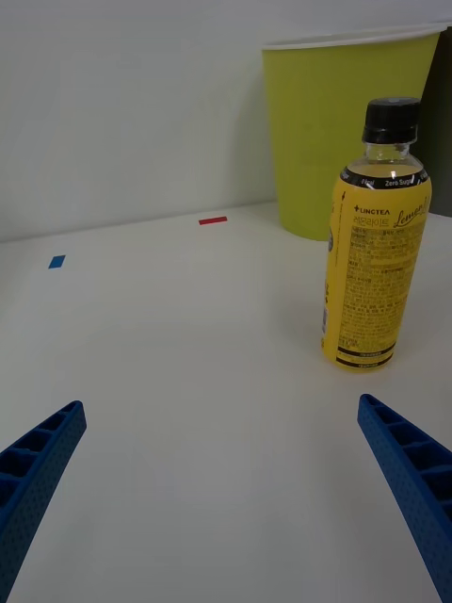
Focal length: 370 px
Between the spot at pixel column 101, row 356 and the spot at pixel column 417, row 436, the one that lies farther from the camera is the spot at pixel column 101, row 356.
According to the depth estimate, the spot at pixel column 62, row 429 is 0.123 metres from the camera.
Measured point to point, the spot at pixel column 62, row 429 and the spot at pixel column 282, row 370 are 0.234 metres apart.
